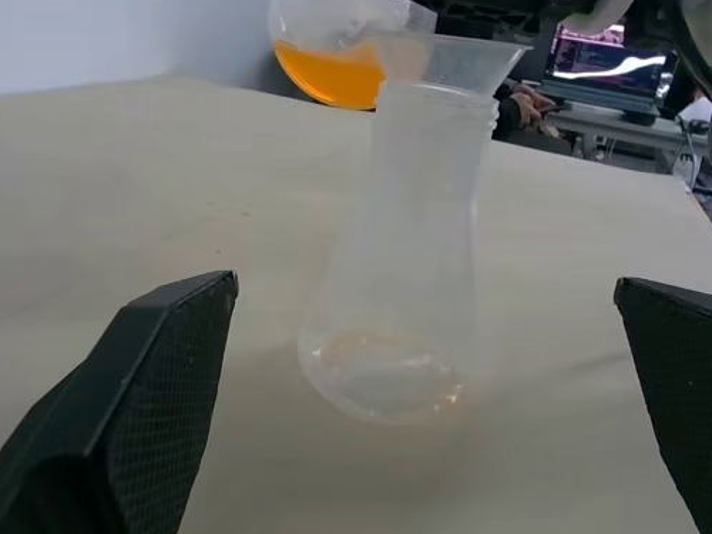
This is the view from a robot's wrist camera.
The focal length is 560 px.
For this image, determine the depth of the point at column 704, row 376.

~73 millimeters.

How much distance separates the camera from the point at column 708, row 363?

~72 millimeters.

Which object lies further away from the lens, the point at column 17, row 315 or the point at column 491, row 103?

The point at column 17, row 315.

